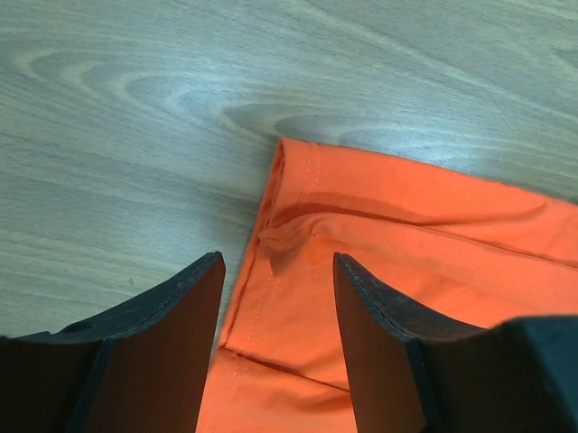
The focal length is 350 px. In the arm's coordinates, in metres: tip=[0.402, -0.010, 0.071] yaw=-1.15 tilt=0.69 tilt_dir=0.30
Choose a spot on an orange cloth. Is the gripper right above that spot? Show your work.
Orange cloth: pixel (406, 207)
Going straight down, the gripper lands at: (273, 236)
Offset right in the picture ≈ 0.076 m
Offset up in the picture ≈ 0.012 m
Picture right, in the arm's axes = (cos(yaw), sin(yaw)) = (cos(-1.15), sin(-1.15)) = (0.408, -0.913)
Picture up, in the arm's axes = (-sin(yaw), cos(yaw)) = (0.913, 0.408)
Move = offset right × picture right + offset up × picture up = 0.076 × (0.408, -0.913) + 0.012 × (0.913, 0.408) = (0.042, -0.064) m
Target = tip + move = (0.402, -0.010) + (0.042, -0.064) = (0.444, -0.074) m
Length of the move = √(0.042² + (-0.064)²) = 0.077 m
Lined up (within 0.02 m)? 0.077 ≥ 0.02, so no
